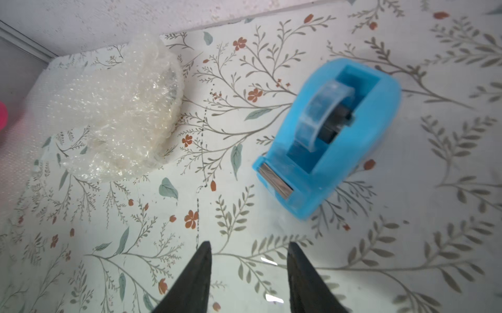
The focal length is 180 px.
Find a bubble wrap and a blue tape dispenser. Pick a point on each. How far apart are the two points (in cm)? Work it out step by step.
Bubble wrap: pixel (126, 99), depth ≈ 18.9 cm
Blue tape dispenser: pixel (346, 104), depth ≈ 10.7 cm
Gap across the image ≈ 19.4 cm
Depth gap = 18.9 - 10.7 = 8.2 cm
Total distance = √(gap across the image² + depth gap²) = √(19.4² + 8.2²) = 21.1 cm
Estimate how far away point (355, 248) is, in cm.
11.6
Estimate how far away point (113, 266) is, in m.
0.192
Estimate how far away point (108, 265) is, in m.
0.195
